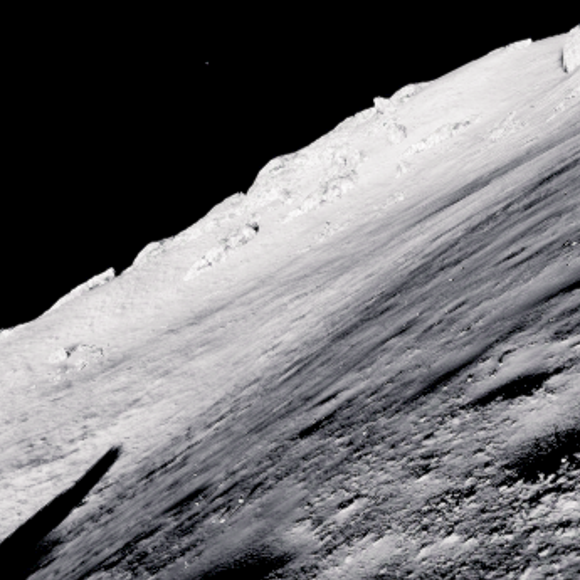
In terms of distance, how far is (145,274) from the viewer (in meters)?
82.5

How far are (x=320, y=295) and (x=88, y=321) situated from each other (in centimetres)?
5036

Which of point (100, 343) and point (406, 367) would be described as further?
point (100, 343)

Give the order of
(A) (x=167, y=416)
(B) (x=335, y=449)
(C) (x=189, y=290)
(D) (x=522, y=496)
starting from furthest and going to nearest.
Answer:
(C) (x=189, y=290)
(A) (x=167, y=416)
(B) (x=335, y=449)
(D) (x=522, y=496)

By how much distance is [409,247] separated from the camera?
85.8 feet

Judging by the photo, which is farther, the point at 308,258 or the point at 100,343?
the point at 100,343

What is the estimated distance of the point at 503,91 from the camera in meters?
67.1

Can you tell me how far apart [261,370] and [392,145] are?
5789cm

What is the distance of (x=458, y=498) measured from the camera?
2.92 meters

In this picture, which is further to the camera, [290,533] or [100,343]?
[100,343]

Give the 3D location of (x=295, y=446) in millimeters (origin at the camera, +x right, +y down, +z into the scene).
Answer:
(87, 1872, 6346)

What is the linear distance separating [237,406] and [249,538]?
1499cm

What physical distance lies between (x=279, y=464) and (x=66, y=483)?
30.0 metres

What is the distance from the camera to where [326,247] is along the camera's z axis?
58.2 metres

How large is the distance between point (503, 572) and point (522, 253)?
7.43m

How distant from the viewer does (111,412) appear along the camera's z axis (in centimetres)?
4024

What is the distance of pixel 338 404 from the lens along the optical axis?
6934mm

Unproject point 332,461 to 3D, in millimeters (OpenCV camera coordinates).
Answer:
(391, 1528, 4688)

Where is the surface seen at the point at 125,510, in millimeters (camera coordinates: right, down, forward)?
(-4129, 5652, 13970)

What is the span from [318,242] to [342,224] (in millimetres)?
3717

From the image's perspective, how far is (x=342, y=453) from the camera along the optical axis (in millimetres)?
4732

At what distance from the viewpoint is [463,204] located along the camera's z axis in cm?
2939

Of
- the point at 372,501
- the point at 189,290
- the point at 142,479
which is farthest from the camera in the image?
the point at 189,290
